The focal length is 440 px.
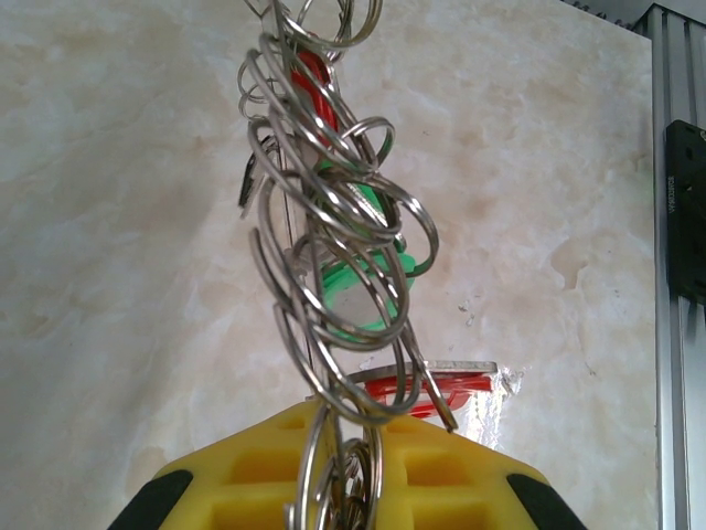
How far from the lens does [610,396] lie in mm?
284

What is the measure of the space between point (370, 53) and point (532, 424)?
327 millimetres

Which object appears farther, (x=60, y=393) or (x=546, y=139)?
(x=546, y=139)

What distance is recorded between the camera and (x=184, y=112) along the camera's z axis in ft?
1.04

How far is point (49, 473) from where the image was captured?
208 millimetres

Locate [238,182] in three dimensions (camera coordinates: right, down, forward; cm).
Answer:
(-7.4, -6.0, 30.1)

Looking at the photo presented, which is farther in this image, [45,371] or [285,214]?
[285,214]

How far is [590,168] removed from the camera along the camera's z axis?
0.38 metres

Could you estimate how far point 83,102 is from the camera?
305mm

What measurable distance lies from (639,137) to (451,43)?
0.20 m

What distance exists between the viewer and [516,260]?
31.8 cm

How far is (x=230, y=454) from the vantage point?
0.228 ft

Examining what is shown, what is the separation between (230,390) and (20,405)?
0.339 ft

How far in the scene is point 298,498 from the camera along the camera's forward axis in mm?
59

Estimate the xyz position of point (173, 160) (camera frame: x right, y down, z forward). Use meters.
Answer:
(-0.119, -0.074, 0.298)

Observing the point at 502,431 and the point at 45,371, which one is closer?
the point at 45,371

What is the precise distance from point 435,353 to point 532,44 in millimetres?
359
